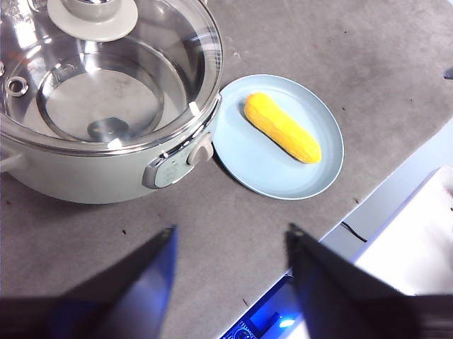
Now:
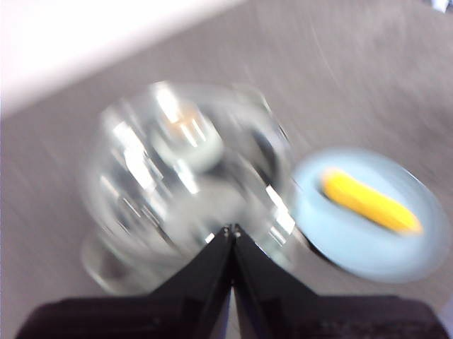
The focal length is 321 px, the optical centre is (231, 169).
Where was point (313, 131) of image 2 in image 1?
[247, 44]
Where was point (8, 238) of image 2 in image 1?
out of view
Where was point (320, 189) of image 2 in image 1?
[241, 108]
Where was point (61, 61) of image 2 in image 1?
out of view
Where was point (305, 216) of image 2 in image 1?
[219, 131]
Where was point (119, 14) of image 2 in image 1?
out of view
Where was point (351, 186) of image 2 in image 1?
[273, 111]
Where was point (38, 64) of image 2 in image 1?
out of view
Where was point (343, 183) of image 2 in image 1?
[266, 107]
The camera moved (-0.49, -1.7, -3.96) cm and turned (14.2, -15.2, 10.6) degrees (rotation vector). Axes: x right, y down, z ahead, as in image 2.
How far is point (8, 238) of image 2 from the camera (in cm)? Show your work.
In image 1: out of view, so can't triangulate
Depth by eye ≈ 48.6 cm
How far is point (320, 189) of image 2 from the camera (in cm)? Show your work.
In image 1: (241, 108)
Lens distortion: small
With the camera's turn undone = (241, 108) rotated by (-14.2, 15.2, -10.6) degrees = (324, 179)
Parallax in y = 179 - 189 = -10 px
Pixels from centre = 179 - 169 = 10 px
Depth = (focal length * move down - pixels from centre * move ahead) / parallax = (321 * (-1.7) - 10 * (-3.96)) / (-10) = (-545.7 - (-39.6)) / (-10) = -506.1 / (-10) = 50.6 cm
